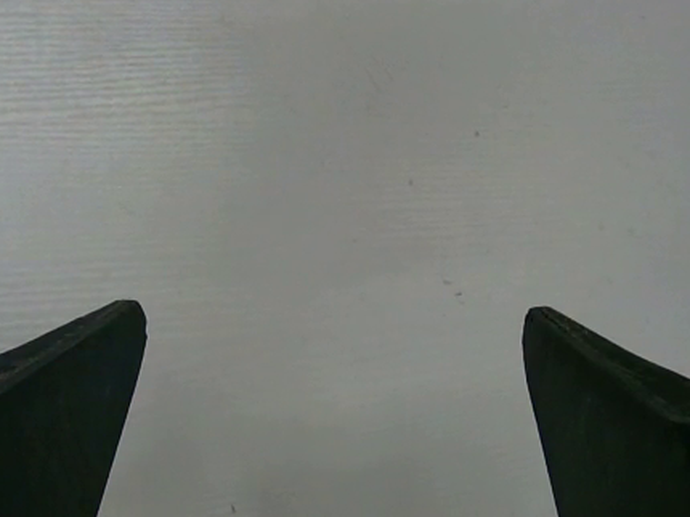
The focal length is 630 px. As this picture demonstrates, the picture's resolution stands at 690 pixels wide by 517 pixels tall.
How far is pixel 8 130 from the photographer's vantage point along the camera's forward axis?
0.238 meters

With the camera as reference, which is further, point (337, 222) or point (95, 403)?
point (337, 222)

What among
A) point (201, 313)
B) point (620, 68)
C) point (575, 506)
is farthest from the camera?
point (620, 68)

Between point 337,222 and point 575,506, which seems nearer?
point 575,506

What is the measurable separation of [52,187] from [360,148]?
125 millimetres

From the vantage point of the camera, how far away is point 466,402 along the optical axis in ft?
0.921

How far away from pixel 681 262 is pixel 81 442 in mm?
290

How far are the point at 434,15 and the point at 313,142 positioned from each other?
82 millimetres

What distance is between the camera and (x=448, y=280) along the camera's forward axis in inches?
11.00

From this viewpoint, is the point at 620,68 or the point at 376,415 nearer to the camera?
the point at 376,415

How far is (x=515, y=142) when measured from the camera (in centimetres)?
28.8

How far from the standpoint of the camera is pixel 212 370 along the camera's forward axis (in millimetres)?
255

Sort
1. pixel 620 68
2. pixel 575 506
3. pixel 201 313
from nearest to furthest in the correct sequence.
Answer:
1. pixel 575 506
2. pixel 201 313
3. pixel 620 68

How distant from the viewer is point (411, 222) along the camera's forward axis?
0.275 meters

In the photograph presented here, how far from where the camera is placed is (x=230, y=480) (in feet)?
0.841

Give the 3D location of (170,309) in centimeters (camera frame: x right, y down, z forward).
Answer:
(-6.9, 2.0, 25.1)

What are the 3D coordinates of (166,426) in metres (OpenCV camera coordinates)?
(-0.071, 0.066, 0.251)

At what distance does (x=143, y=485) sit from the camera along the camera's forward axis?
249mm

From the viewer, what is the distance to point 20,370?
100mm

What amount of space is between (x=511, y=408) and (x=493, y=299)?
5.1 centimetres

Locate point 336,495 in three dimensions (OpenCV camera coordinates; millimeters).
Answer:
(-4, 100, 267)

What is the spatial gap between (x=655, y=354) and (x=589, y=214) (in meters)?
0.077

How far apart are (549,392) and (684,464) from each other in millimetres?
53
